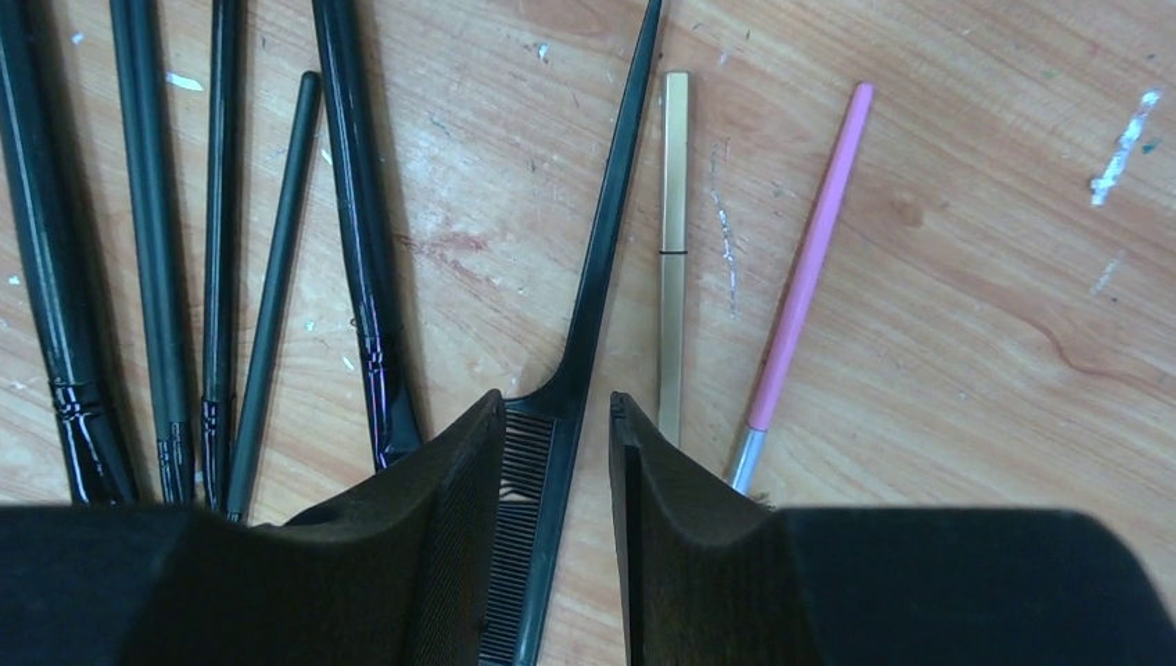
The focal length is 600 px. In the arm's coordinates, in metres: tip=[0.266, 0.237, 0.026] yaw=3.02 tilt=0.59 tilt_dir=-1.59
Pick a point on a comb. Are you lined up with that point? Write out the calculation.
Comb: pixel (545, 415)
Where the gripper would land: (562, 393)
Error right in the picture ≈ -0.004 m
Error up in the picture ≈ -0.006 m
Picture right, in the arm's axes = (cos(yaw), sin(yaw)) = (cos(3.02), sin(3.02)) = (-0.993, 0.121)
Picture up, in the arm's axes = (-sin(yaw), cos(yaw)) = (-0.121, -0.993)
Move = error right * picture right + error up * picture up = -0.004 * (-0.993, 0.121) + (-0.006) * (-0.121, -0.993) = (0.005, 0.005) m
New position = tip + move = (0.266, 0.237) + (0.005, 0.005) = (0.271, 0.242) m
Length of the move = sqrt(0.005^2 + 0.005^2) = 0.007 m
Lined up (within 0.02 m)? 0.007 < 0.02, so yes
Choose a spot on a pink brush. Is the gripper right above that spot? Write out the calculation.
Pink brush: pixel (798, 299)
Where the gripper would land: (562, 393)
Error right in the picture ≈ 0.058 m
Error up in the picture ≈ 0.027 m
Picture right, in the arm's axes = (cos(yaw), sin(yaw)) = (cos(3.02), sin(3.02)) = (-0.993, 0.121)
Picture up, in the arm's axes = (-sin(yaw), cos(yaw)) = (-0.121, -0.993)
Move = error right * picture right + error up * picture up = 0.058 * (-0.993, 0.121) + 0.027 * (-0.121, -0.993) = (-0.061, -0.020) m
New position = tip + move = (0.266, 0.237) + (-0.061, -0.020) = (0.205, 0.217) m
Length of the move = sqrt((-0.061)^2 + (-0.020)^2) = 0.064 m
Lined up (within 0.02 m)? 0.064 >= 0.02, so no
